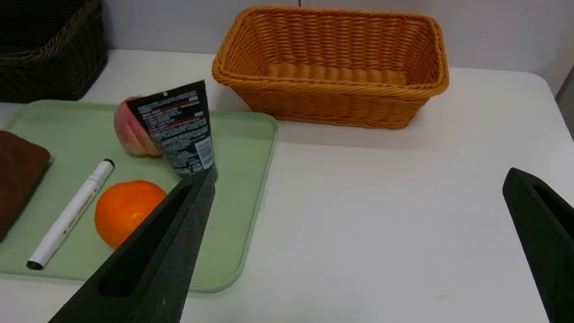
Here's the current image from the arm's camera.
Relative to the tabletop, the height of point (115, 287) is 278 mm.
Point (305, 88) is 81 mm above the tabletop.
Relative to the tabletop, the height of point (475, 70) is 0 mm.
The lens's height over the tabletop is 351 mm.
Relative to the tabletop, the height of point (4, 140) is 55 mm.
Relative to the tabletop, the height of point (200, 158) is 49 mm.
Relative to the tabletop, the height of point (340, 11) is 87 mm.
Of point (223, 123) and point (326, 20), point (223, 123) is lower.
